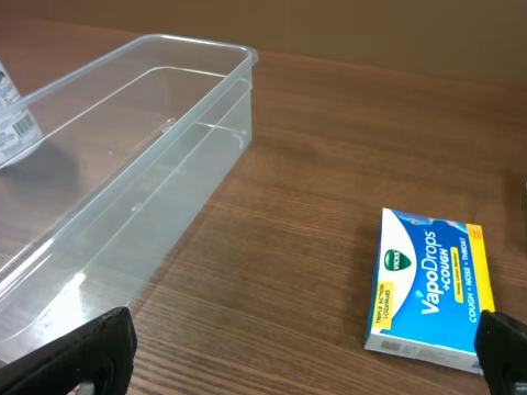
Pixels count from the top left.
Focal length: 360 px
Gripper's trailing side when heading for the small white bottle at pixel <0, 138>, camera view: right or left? Right.
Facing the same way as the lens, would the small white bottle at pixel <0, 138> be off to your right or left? Left.
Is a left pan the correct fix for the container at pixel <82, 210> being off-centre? Yes.
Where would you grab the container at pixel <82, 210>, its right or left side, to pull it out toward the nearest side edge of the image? Left.
